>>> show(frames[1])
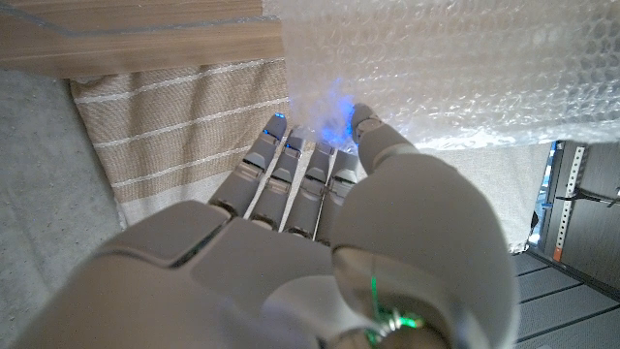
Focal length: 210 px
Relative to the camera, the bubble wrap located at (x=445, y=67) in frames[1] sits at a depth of 0.13 m.
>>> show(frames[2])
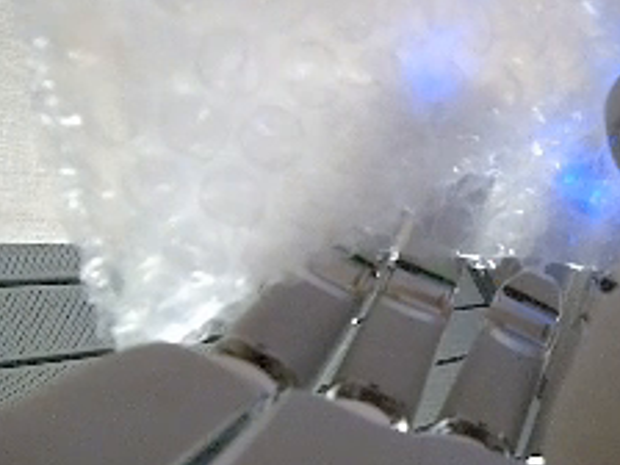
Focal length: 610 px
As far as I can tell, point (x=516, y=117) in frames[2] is 0.13 m from the camera.
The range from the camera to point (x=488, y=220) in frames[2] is 0.13 m.
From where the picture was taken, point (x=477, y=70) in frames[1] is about 0.13 m away.
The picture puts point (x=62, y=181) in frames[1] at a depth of 0.53 m.
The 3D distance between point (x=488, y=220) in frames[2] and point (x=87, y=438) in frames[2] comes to 0.09 m.
